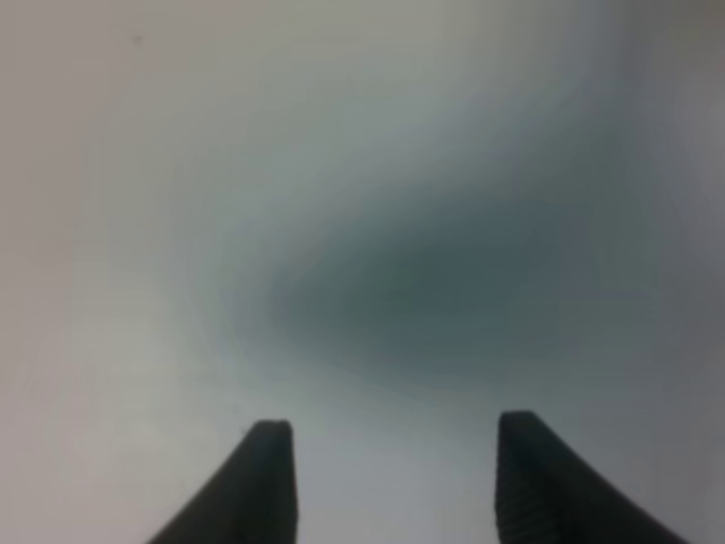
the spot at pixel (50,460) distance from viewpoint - 198 millimetres
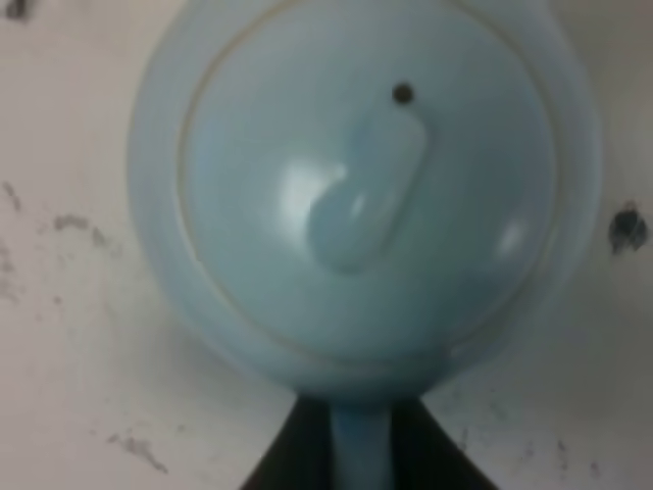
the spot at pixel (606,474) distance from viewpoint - 168 millimetres
